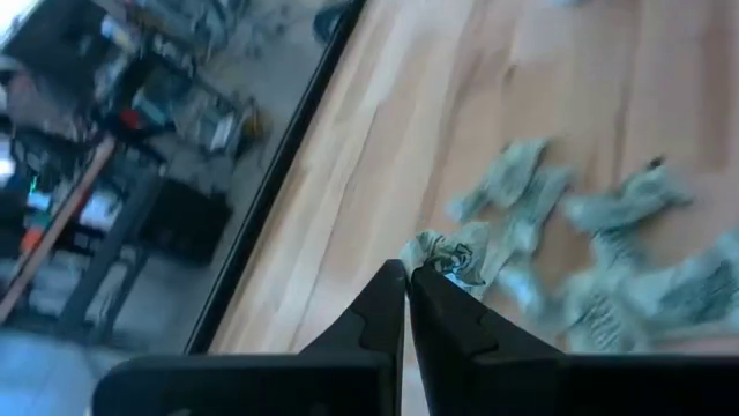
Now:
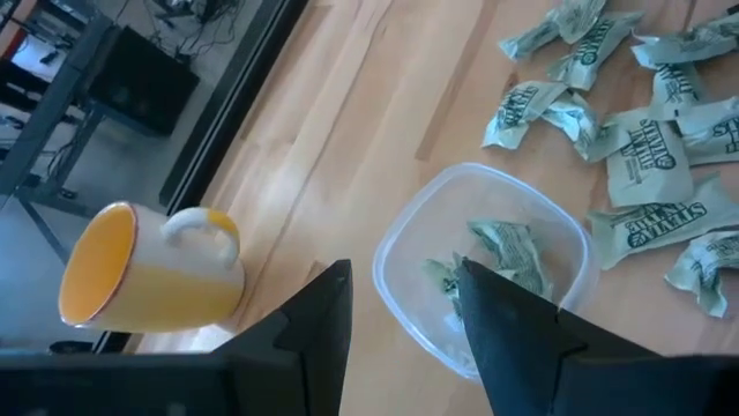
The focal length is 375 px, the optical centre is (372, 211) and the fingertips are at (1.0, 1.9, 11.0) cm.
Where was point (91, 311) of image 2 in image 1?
out of view
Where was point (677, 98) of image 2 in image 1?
[618, 265]
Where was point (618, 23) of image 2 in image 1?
[549, 182]
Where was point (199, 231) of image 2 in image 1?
out of view
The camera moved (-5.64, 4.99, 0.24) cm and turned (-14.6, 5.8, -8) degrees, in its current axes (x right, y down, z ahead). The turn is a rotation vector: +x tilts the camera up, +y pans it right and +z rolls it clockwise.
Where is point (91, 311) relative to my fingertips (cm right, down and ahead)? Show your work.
Match in image 1: out of view, so can't triangulate
Depth ≈ 24.3 cm
Right of the camera ≈ -18.5 cm
Down from the camera ≈ 6.6 cm
Offset = (right, down, depth) - fingertips = (-18.5, 6.6, 24.3) - (1.0, 1.9, 11.0) = (-19.5, 4.7, 13.3) cm
Is that point where the fingertips would close? no
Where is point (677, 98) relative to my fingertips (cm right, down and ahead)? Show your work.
Match in image 1: (618, 265)
Lens distortion: small
Corrected for the turn = (618, 265) rotated by (14.6, -5.8, 8) degrees = (561, 198)
Parallax in x = 561 - 677 = -116 px
Pixels from centre = 561 - 372 = 189 px
Depth = (focal length * move right - pixels from centre * move ahead) / parallax = (375 * (-5.64) - 189 * 0.24) / (-116) = (-2115 - 45.36) / (-116) = -2160.36 / (-116) = 18.6 cm
Right of the camera ≈ 15.3 cm
Down from the camera ≈ -5.7 cm
Offset = (right, down, depth) - fingertips = (15.3, -5.7, 18.6) - (1.0, 1.9, 11.0) = (14.3, -7.6, 7.6) cm
Is that point where the fingertips would close? no
